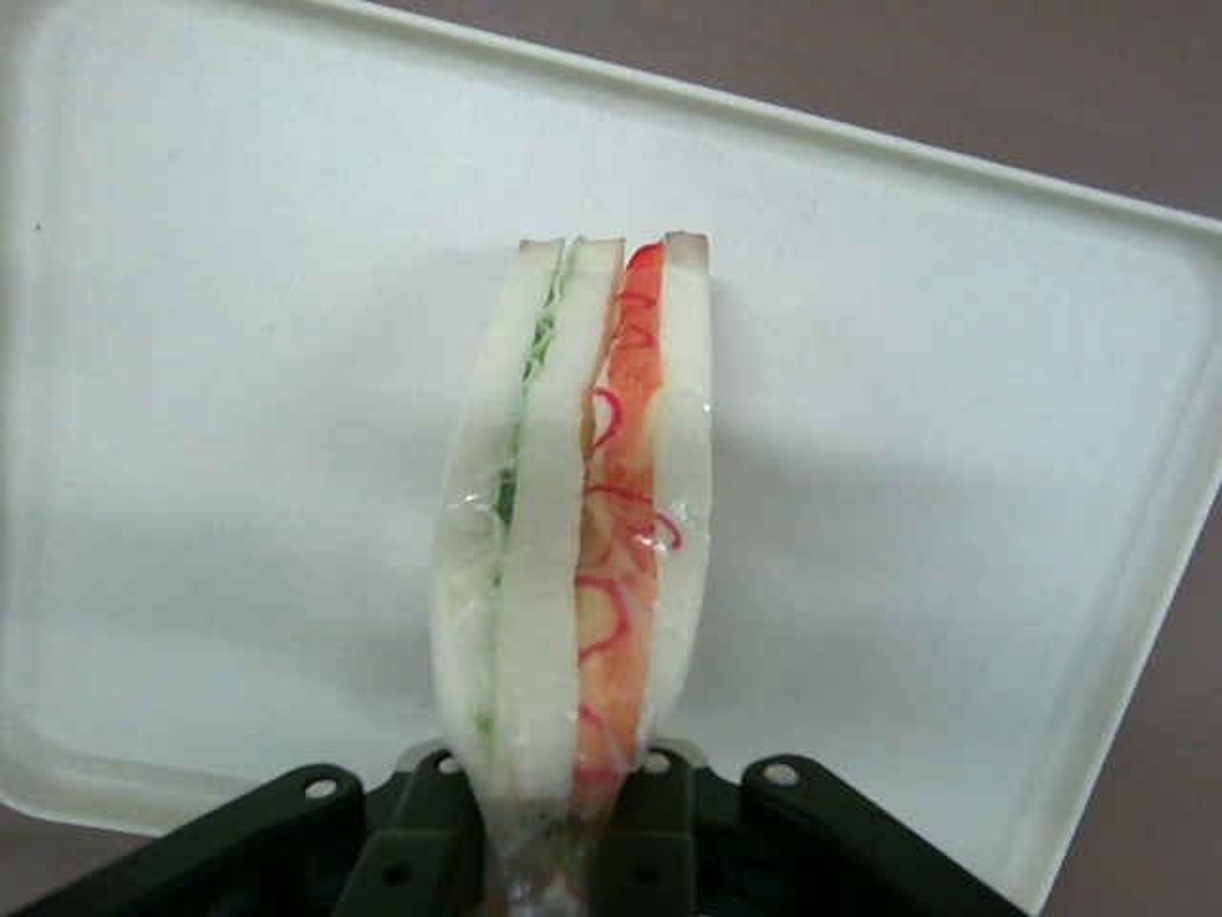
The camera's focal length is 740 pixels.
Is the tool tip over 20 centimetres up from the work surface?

No.

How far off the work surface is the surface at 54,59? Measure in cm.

0.0 centimetres.

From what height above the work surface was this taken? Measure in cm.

23.1 centimetres.

